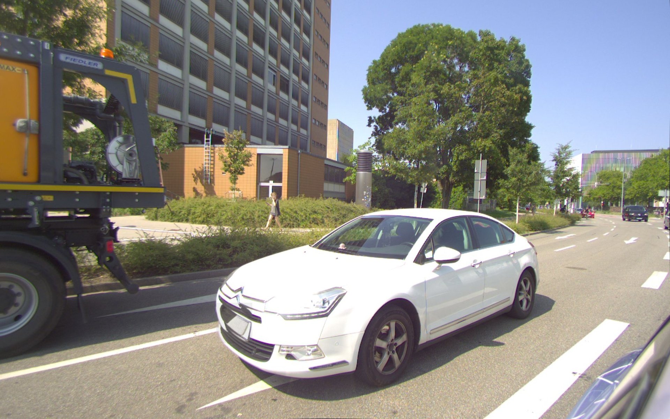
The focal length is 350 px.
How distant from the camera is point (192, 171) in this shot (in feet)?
89.0

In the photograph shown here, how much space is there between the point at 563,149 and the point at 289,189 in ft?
78.1

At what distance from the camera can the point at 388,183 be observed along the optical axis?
4445cm

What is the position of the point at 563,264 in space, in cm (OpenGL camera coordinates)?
(620, -150, -925)

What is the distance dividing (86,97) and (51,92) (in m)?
0.40

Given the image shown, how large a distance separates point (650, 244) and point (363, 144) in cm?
1606

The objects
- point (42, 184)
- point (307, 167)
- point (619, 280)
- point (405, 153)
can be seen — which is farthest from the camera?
point (307, 167)

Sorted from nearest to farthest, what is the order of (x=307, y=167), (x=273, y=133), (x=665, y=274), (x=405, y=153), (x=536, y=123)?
(x=665, y=274) < (x=405, y=153) < (x=307, y=167) < (x=536, y=123) < (x=273, y=133)

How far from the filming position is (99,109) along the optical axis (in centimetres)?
525

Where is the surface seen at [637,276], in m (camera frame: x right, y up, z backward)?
(6.73, -1.49, -7.58)

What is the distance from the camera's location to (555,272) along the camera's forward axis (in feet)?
26.2

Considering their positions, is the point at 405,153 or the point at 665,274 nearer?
the point at 665,274

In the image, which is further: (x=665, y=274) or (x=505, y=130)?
(x=505, y=130)

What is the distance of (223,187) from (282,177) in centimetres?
487

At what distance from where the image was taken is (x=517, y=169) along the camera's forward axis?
21074 millimetres

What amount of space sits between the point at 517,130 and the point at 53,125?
33.3 m

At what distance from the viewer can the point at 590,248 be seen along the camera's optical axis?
42.5 feet

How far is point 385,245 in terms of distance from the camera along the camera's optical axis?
5.19 metres

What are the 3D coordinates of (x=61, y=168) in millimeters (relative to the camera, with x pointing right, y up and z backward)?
(-4048, 534, -5222)

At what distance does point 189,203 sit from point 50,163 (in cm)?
1414

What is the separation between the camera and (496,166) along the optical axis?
110 ft

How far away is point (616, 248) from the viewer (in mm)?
13184
